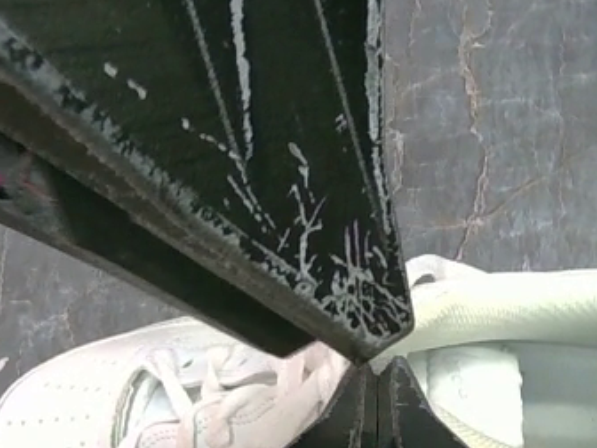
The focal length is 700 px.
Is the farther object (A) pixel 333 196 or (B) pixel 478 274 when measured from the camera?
(B) pixel 478 274

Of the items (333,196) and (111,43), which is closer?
(111,43)

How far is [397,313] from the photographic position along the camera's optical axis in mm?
110

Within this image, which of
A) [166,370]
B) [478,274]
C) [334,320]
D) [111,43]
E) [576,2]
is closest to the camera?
[111,43]

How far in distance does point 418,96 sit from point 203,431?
0.21m

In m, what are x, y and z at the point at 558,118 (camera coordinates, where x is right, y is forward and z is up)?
(0.119, 0.311, 0.049)

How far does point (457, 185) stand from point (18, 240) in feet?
0.75

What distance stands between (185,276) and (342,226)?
0.98 inches

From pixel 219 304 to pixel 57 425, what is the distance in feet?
0.52

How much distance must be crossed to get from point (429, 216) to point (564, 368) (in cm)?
11.2

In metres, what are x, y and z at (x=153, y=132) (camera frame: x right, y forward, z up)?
(-0.016, 0.084, 0.010)

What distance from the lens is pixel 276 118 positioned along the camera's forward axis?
0.317 feet

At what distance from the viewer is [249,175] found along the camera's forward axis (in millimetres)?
93

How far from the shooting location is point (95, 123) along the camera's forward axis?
7.7cm

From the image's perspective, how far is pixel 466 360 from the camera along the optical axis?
19.4 centimetres

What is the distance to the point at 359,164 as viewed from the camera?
107 mm

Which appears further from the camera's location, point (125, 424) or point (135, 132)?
point (125, 424)

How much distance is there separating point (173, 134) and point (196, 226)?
11 mm

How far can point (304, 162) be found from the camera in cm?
10.0

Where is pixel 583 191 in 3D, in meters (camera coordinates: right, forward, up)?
(0.122, 0.288, 0.015)

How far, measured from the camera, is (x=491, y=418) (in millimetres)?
181

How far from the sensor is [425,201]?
1.024 ft

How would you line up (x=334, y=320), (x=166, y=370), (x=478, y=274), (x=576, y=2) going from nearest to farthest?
1. (x=334, y=320)
2. (x=478, y=274)
3. (x=166, y=370)
4. (x=576, y=2)
